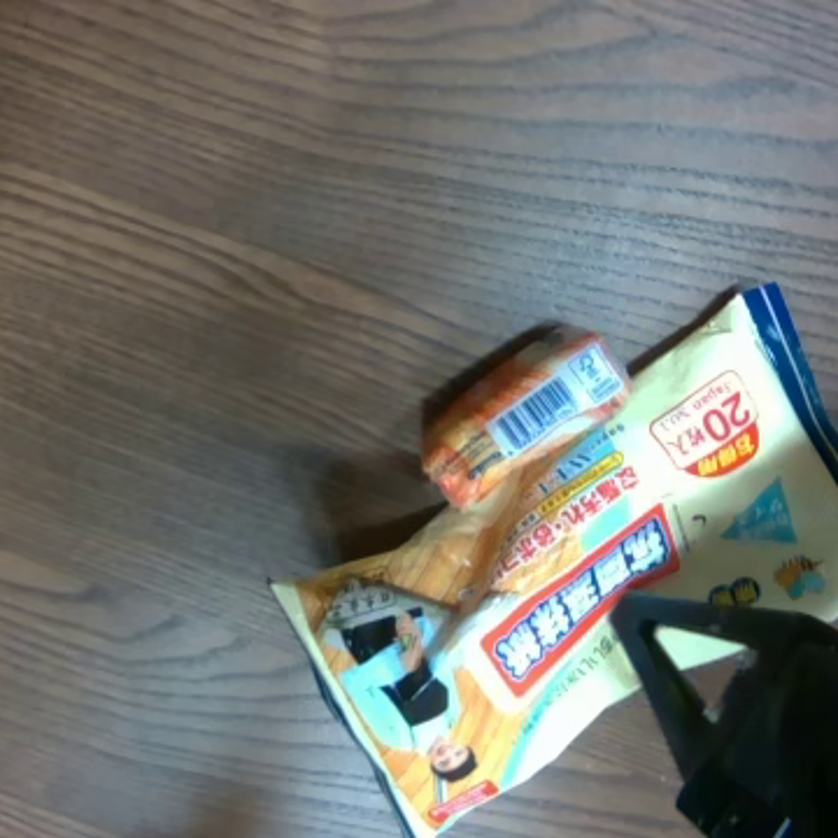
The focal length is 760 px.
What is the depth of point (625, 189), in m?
0.288
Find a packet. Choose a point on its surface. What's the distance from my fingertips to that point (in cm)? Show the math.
Where the fingertips would meet: pixel (359, 688), depth ≈ 9.5 cm
Packet: pixel (697, 499), depth ≈ 27.9 cm
Ahead = object depth - fingertip depth = 27.9 - 9.5 = 18.4 cm
Right of the fingertips ≈ 12.3 cm
Down from the fingertips ≈ -0.5 cm
Straight-line distance = √(ahead² + right² + down²) = √(18.4² + 12.3² + (-0.5)²) = 22.1 cm
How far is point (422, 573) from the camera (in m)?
0.280
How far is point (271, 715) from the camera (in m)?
0.340
